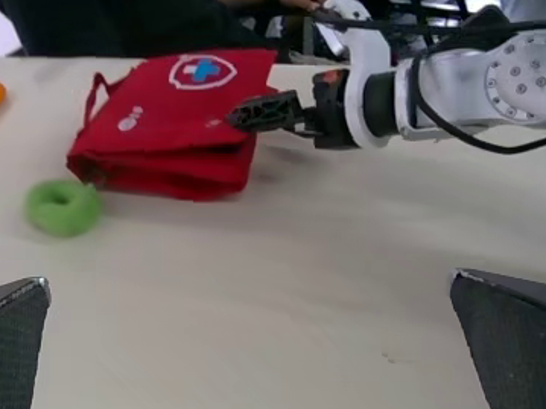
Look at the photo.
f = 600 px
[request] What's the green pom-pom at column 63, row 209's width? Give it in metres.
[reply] Probably around 0.063 m.
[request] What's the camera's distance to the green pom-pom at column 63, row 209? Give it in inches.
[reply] About 18.7 in from the camera.
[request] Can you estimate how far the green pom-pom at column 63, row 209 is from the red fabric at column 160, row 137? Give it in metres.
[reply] Close to 0.098 m.
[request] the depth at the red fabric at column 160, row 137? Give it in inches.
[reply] Roughly 19.3 in from the viewpoint.
